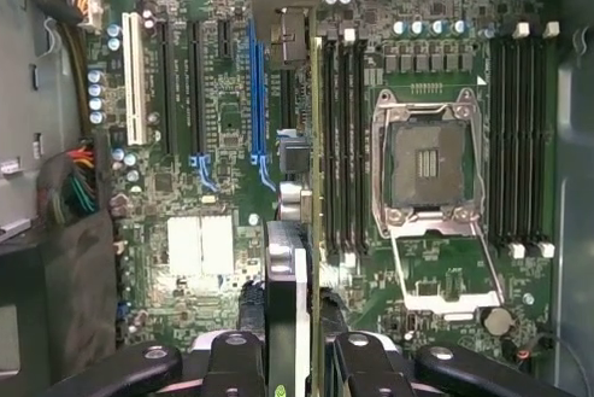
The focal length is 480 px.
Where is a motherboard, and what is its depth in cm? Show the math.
Position in the image: (433, 79)
Opposite edges: (109, 136), (553, 136)
Size in the image = 553 - 109 = 444 px
True size ~ 30.7 cm
Distance from the camera = focal length * true size / size in the image = 480 * 30.7 / 444 = 33.2 cm
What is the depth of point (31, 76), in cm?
26.2
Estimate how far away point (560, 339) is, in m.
0.326
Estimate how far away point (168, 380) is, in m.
0.093
